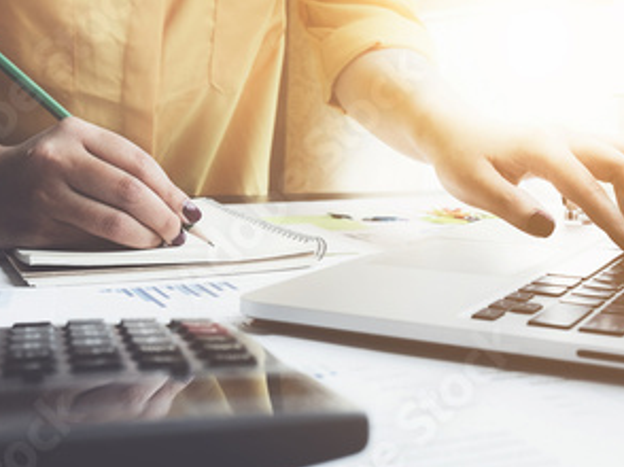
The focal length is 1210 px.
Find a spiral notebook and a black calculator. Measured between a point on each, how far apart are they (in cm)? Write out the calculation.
Spiral notebook: at (181, 262), depth ≈ 68.5 cm
Black calculator: at (88, 417), depth ≈ 40.1 cm
Difference in the image plane ≈ 3.3 cm
Depth difference = 68.5 − 40.1 = 28.4 cm
Distance = √(difference in the image plane² + depth difference²) = √(3.3² + 28.4²) = 28.6 cm
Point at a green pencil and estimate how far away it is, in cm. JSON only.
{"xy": [13, 71], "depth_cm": 77.3}
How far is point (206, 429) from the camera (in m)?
0.397
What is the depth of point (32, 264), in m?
0.653
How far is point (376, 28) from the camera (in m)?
1.025
